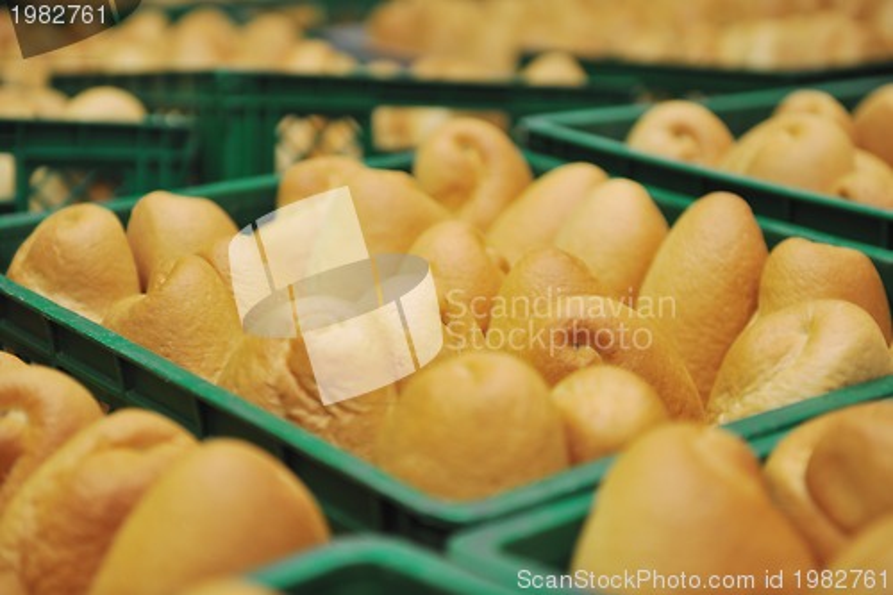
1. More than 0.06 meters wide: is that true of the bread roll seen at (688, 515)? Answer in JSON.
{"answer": true}
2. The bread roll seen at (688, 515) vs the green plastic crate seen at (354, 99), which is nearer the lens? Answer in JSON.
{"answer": "bread roll"}
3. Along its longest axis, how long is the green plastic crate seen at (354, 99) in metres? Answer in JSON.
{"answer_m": 0.53}
